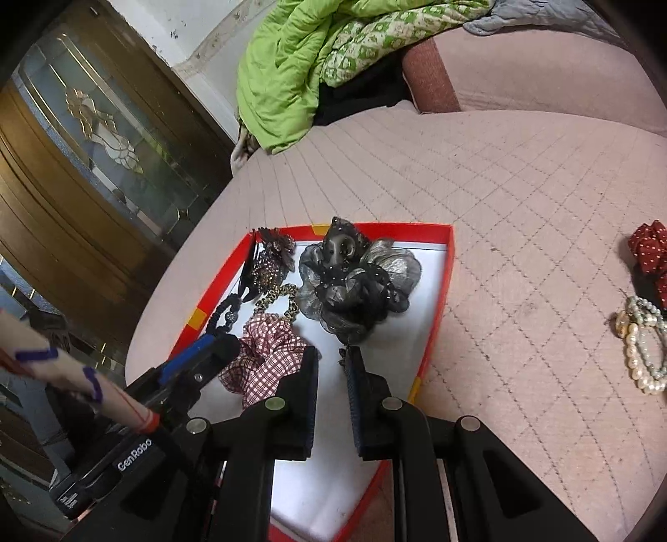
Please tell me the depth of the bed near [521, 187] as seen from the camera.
20.1 cm

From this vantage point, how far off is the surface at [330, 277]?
17.8 cm

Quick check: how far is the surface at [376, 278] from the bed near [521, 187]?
20.4 cm

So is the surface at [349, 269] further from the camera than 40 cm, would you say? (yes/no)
no

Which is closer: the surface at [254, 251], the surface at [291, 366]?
the surface at [291, 366]

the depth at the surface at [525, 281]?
15.7 cm

